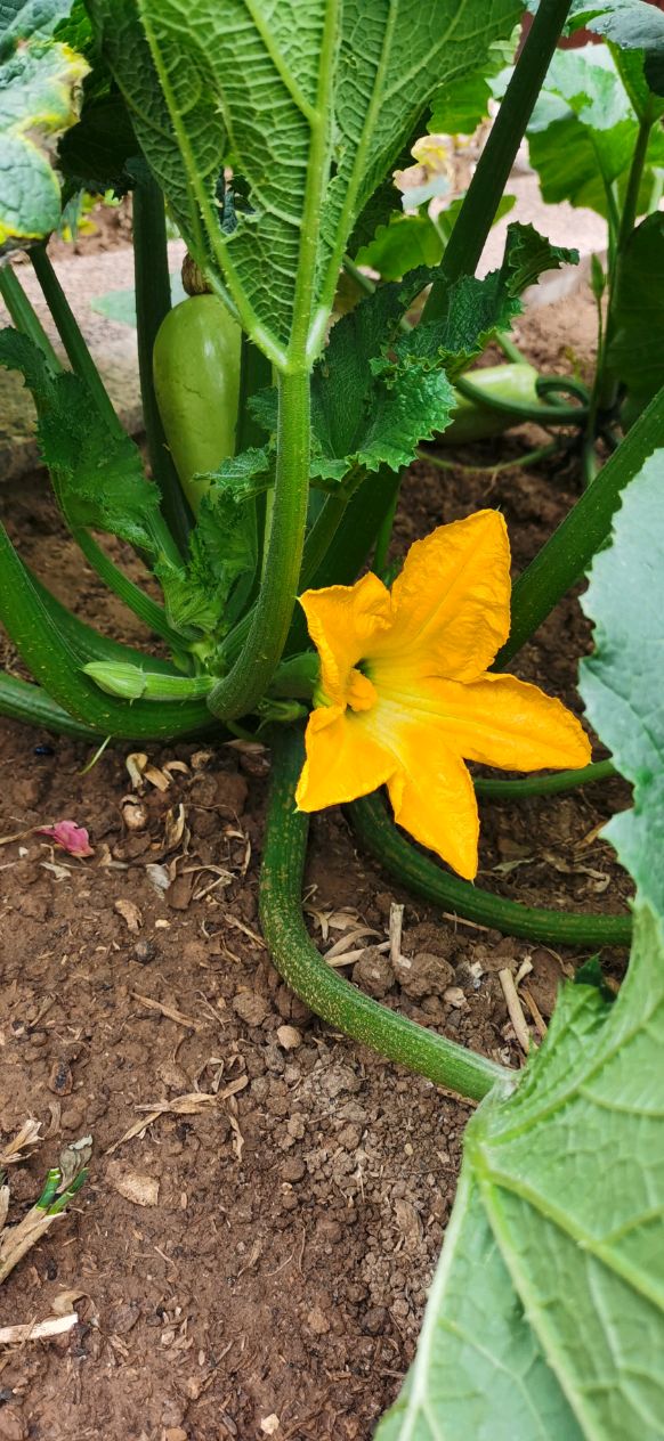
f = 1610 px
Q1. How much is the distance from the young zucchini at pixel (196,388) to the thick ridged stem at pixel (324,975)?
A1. Roughly 0.312 m.

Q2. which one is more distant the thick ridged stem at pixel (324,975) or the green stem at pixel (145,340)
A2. the green stem

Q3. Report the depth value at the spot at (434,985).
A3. It's roughly 0.771 m from the lens.

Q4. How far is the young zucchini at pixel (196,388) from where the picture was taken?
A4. Somewhere near 0.834 m.

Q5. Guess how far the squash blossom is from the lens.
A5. Roughly 0.747 m from the viewpoint.

